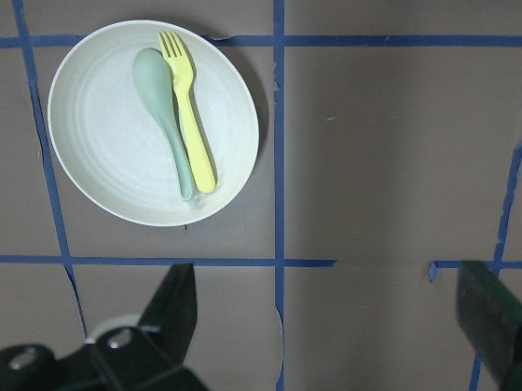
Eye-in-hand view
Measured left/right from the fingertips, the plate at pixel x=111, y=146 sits 8 in left.
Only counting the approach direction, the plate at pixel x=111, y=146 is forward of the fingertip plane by 11 in.
